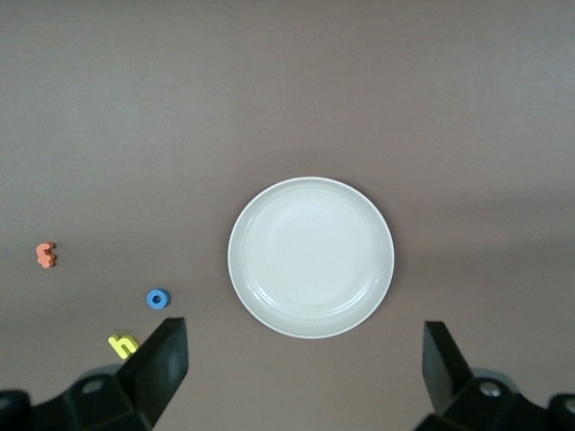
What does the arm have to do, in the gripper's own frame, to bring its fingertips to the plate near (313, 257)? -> left: 1.3 cm; down: 7.0 cm; forward: 33.0 cm
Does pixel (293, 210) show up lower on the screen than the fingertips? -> nope
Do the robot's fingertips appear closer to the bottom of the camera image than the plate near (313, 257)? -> yep
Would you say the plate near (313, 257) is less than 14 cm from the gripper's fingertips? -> nope
